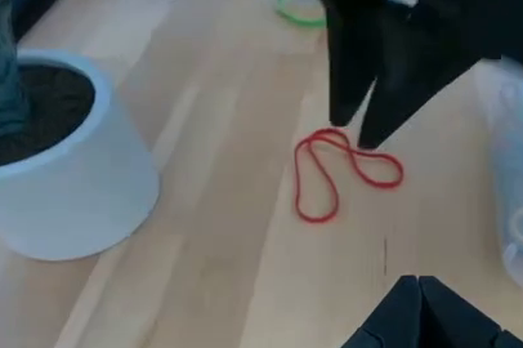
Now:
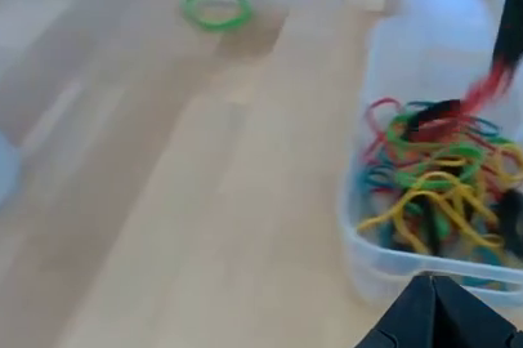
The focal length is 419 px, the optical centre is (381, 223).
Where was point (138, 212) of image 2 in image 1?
[281, 210]
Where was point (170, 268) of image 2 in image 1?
[326, 265]
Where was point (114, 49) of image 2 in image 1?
[219, 51]
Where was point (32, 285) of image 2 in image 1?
[197, 289]
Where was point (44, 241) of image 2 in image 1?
[198, 244]
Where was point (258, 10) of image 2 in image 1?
hidden
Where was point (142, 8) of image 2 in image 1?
[236, 9]
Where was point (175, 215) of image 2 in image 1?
[318, 212]
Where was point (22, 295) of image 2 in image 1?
[190, 299]
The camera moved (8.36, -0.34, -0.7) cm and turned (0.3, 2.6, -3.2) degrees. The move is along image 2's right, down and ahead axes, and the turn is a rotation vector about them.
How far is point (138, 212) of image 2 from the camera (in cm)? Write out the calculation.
In image 1: (281, 210)
Lens distortion: small
Corrected for the turn = (281, 210) rotated by (-0.3, -2.6, 3.2) degrees = (262, 206)
Disparity in x = 262 - 138 = 124 px
Pixels from centre = 262 - 381 = -119 px
Depth = (focal length * move right - pixels from centre * move ahead) / disparity = (419 * 8.36 - (-119) * (-0.7)) / 124 = (3502.84 - 83.3) / 124 = 3419.54 / 124 = 27.6 cm
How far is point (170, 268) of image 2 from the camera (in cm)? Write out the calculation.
In image 1: (326, 265)
Lens distortion: small
Corrected for the turn = (326, 265) rotated by (-0.3, -2.6, 3.2) degrees = (304, 264)
Disparity in x = 304 - 170 = 134 px
Pixels from centre = 304 - 381 = -77 px
Depth = (focal length * move right - pixels from centre * move ahead) / disparity = (419 * 8.36 - (-77) * (-0.7)) / 134 = (3502.84 - 53.9) / 134 = 3448.94 / 134 = 25.7 cm
